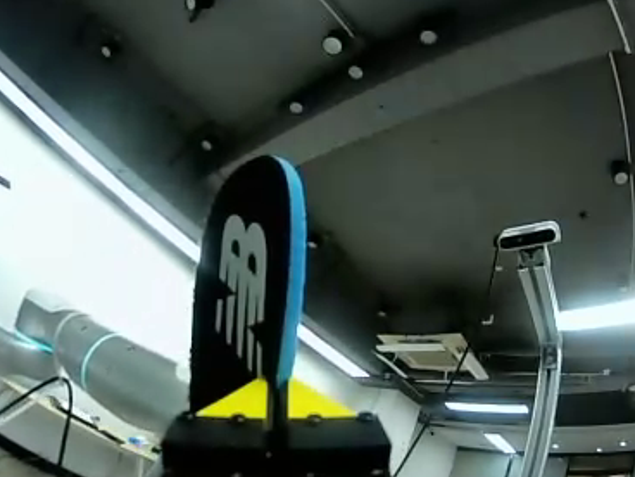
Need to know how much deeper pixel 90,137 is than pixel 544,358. 1.95 m
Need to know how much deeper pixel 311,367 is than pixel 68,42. 1.82 m
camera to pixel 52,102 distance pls 2.28 m
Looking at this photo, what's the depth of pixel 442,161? 2.40 m
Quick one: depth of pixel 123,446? 2.11 m
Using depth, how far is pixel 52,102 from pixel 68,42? 0.66 m
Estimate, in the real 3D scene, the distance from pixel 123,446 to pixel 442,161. 3.13 m
